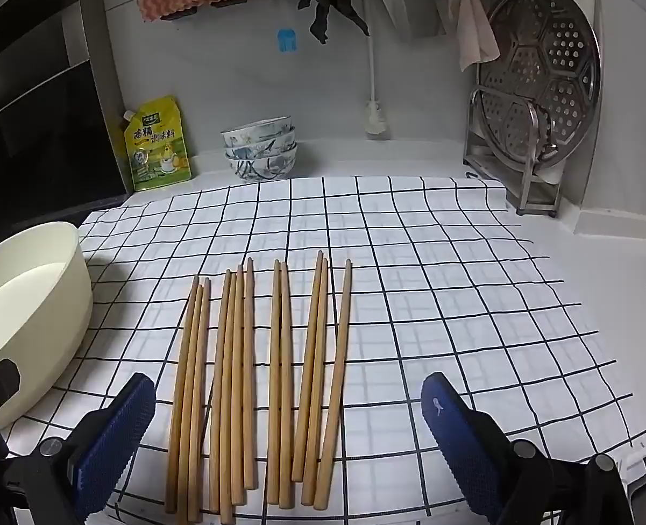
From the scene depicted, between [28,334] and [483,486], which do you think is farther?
[28,334]

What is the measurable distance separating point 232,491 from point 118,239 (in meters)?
0.40

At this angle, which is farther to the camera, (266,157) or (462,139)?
(462,139)

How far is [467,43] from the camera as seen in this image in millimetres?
409

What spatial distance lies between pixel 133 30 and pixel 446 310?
687mm

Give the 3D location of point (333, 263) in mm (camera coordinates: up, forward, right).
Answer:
(-1, 341, 11)

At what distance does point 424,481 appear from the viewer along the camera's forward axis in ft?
0.52

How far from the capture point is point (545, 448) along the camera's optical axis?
161mm

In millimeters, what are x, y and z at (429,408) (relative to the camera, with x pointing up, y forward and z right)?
(-48, 101, 37)

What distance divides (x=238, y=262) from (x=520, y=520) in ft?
1.12

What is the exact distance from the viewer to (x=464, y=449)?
7.4 cm

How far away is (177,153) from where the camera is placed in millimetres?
564

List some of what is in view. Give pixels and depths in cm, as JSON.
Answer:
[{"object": "yellow seasoning pouch", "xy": [158, 144], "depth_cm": 55.4}, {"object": "checked cloth", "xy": [421, 270], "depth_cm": 32.7}, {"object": "wooden chopsticks", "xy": [249, 383], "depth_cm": 22.2}]

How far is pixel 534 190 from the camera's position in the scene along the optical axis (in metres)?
0.44

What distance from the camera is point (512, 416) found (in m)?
0.19

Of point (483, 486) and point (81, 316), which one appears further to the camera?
point (81, 316)

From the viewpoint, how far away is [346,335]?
25.9cm

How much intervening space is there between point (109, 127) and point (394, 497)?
0.67 m
